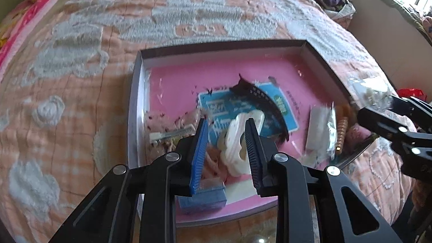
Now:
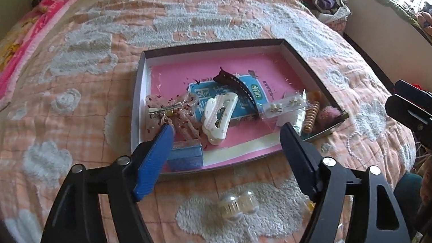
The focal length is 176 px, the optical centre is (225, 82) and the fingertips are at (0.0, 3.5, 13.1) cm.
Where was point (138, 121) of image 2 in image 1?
[136, 148]
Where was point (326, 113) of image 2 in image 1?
[357, 132]
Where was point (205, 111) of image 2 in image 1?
[227, 137]
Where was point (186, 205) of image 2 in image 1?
out of view
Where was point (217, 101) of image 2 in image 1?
[239, 122]
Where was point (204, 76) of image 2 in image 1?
[217, 83]
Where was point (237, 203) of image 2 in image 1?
out of view
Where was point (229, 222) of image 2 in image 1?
out of view
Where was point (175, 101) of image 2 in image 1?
[184, 121]
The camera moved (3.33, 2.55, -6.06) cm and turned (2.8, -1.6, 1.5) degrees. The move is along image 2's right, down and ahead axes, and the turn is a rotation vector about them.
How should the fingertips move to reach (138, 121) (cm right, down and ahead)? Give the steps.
Match in image 1: (136, 148)
Lens distortion: too large to triangulate
Depth by eye ≈ 21.2 cm
Right of the camera ≈ -11.7 cm
Down from the camera ≈ 5.3 cm
From the fingertips = (right, down, depth) - fingertips = (-11.7, 5.3, 21.2) - (0.0, 3.5, 13.1) = (-11.7, 1.8, 8.1) cm
Between the fingers? no
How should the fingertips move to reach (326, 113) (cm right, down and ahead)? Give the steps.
Match in image 1: (357, 132)
Lens distortion: too large to triangulate
Depth by eye ≈ 23.6 cm
Right of the camera ≈ 15.7 cm
Down from the camera ≈ 4.8 cm
From the fingertips = (right, down, depth) - fingertips = (15.7, 4.8, 23.6) - (0.0, 3.5, 13.1) = (15.7, 1.3, 10.5) cm
Between the fingers? no
